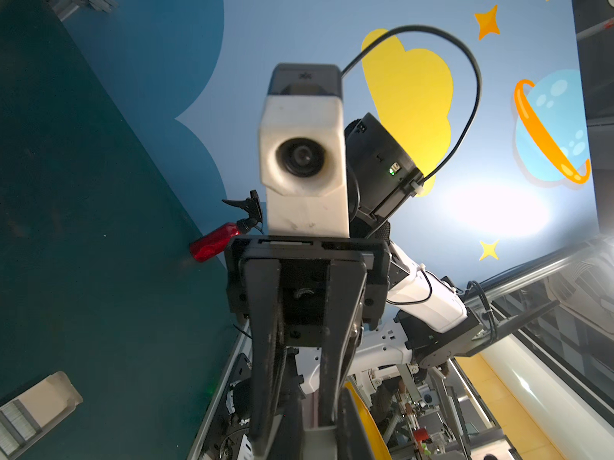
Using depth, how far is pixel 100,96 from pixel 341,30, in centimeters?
48.6

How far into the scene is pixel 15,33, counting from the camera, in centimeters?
41.9

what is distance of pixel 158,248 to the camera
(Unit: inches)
18.6

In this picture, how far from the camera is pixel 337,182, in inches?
4.3

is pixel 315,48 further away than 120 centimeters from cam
No

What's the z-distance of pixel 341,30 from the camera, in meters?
0.550

